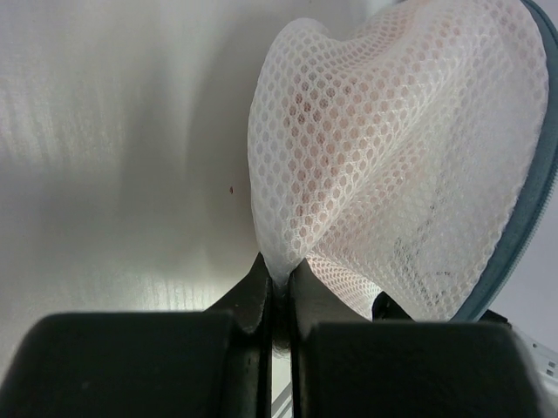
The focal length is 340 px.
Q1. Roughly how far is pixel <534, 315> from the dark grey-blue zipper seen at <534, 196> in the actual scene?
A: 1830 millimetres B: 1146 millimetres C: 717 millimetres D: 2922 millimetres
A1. C

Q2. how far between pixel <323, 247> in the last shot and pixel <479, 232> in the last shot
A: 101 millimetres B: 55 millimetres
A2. B

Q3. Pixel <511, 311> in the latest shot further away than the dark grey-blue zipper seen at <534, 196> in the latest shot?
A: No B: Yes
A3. B

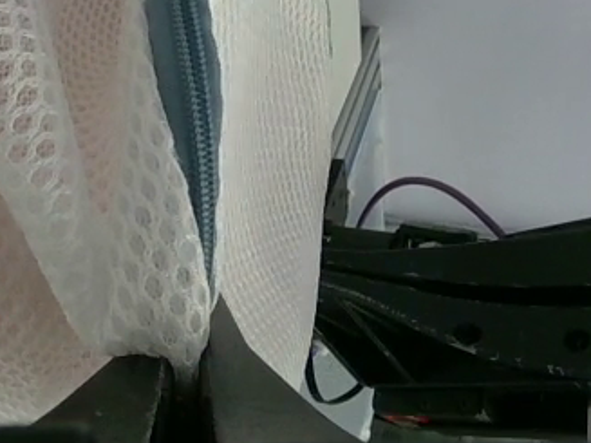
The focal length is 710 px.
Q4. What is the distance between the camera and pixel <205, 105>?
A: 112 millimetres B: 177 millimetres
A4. A

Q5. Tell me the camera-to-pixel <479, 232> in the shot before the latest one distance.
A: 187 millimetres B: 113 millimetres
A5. B

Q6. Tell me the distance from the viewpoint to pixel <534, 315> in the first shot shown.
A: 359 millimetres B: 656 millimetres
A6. B

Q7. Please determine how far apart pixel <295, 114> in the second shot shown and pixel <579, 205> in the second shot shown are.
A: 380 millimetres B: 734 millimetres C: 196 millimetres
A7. B

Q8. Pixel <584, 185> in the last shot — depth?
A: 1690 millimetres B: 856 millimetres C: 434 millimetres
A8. B

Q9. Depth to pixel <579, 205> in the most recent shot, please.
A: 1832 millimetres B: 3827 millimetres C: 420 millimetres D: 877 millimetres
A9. D

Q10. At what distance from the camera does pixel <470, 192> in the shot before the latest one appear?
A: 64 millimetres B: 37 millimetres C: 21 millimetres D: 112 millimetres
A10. D

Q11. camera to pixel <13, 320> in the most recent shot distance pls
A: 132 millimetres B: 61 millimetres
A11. A

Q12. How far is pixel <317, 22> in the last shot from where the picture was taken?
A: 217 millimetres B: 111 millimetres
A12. A

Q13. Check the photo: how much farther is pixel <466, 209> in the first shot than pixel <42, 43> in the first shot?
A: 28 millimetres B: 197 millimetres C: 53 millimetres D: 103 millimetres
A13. A

